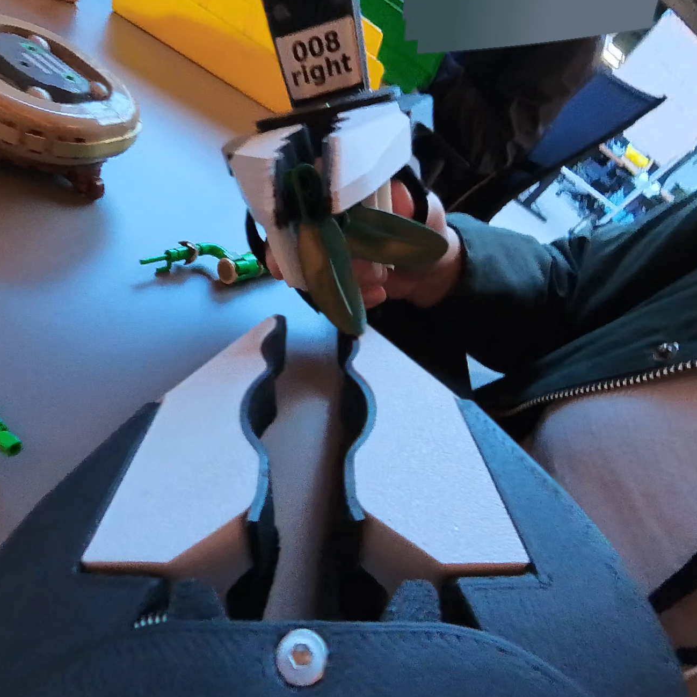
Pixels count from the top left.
### What's the depth of the table seen at 50,314 in this frame (inches)?
Seen from the camera, the table seen at 50,314 lies at a depth of 7.5 inches.

### what depth is pixel 689,557 at
In inches, please.
The depth at pixel 689,557 is 8.0 inches.

### the depth at pixel 561,128 (inches)?
The z-distance from the camera to pixel 561,128 is 45.5 inches.

### In this picture, how far from the camera is pixel 440,223 (inches)?
The range from the camera to pixel 440,223 is 10.1 inches.

